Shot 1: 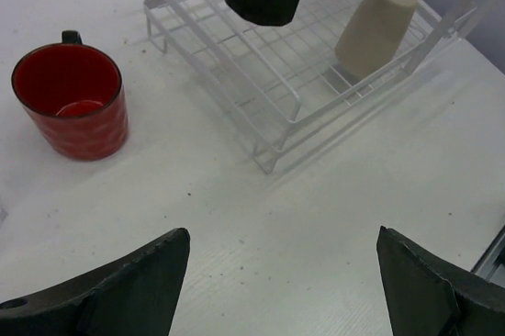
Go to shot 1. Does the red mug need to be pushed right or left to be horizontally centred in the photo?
right
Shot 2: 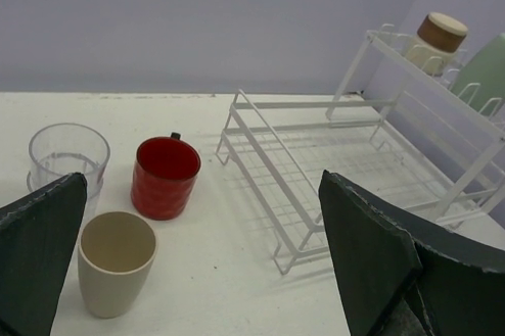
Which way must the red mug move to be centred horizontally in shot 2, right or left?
right
